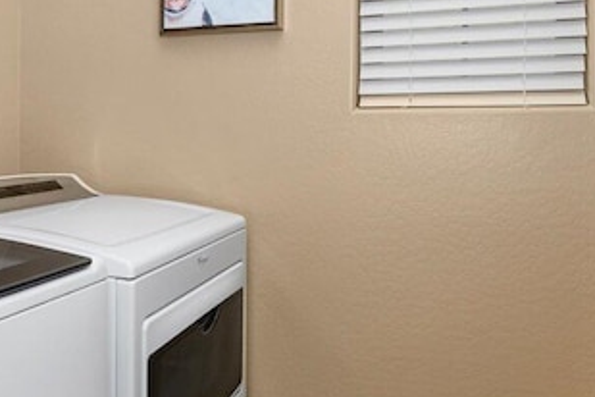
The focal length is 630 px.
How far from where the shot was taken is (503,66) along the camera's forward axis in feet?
5.84

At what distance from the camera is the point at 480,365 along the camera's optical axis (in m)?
1.85

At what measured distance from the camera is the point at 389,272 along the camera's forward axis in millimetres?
1881

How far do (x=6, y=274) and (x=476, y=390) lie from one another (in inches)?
52.3

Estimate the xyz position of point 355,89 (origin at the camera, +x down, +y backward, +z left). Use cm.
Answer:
(-32, -187, -17)

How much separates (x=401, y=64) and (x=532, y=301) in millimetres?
736

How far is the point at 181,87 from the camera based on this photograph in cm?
198

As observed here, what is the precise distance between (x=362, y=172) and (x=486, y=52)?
1.55 feet

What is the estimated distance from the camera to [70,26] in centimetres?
209

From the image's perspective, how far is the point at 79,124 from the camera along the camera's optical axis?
82.9 inches

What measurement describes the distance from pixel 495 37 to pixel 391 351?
0.93m

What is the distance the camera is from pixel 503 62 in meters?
1.78

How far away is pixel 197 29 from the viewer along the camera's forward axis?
1927 millimetres

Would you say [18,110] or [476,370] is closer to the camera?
[476,370]

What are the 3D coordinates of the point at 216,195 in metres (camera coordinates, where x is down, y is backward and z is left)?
(-0.01, -1.99, 0.26)

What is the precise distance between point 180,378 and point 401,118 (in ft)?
3.03

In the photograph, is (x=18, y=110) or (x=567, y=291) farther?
(x=18, y=110)

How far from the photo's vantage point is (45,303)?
1044 mm

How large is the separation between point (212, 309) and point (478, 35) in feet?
3.41

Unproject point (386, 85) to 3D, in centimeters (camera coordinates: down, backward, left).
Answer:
(-33, -187, -25)
